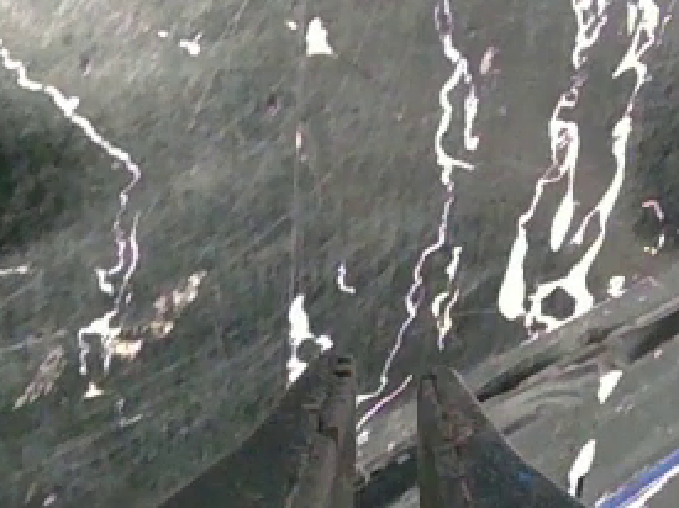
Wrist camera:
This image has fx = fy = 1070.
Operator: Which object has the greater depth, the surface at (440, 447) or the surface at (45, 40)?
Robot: the surface at (45, 40)
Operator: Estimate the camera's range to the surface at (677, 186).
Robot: 29.1cm
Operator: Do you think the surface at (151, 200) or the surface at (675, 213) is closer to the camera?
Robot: the surface at (151, 200)
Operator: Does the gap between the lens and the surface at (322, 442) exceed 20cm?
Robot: no
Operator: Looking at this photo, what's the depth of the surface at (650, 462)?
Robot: 37.7cm
